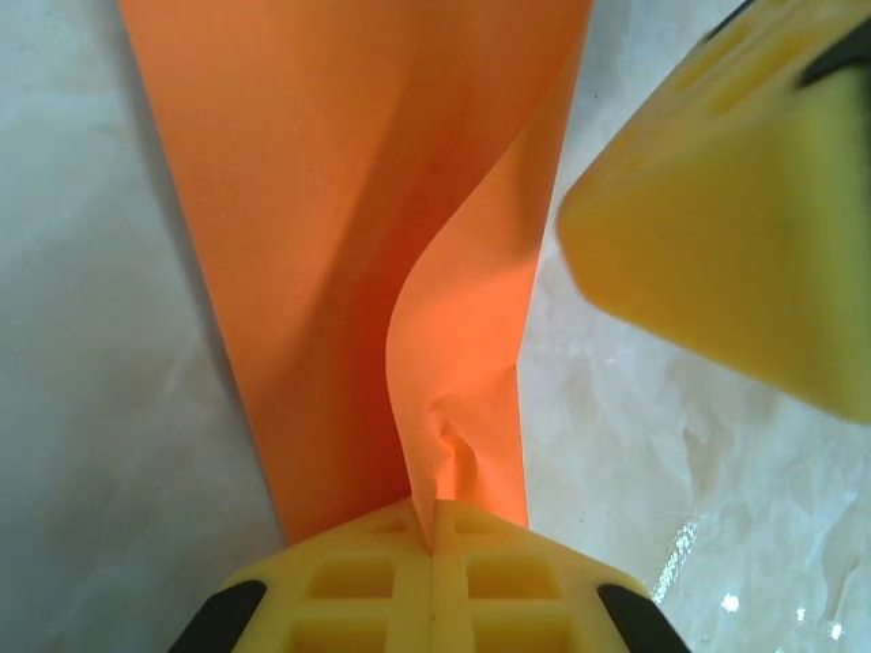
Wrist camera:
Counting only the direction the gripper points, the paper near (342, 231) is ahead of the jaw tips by 1.3 cm.
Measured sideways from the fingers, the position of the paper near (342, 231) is 1.4 cm left.
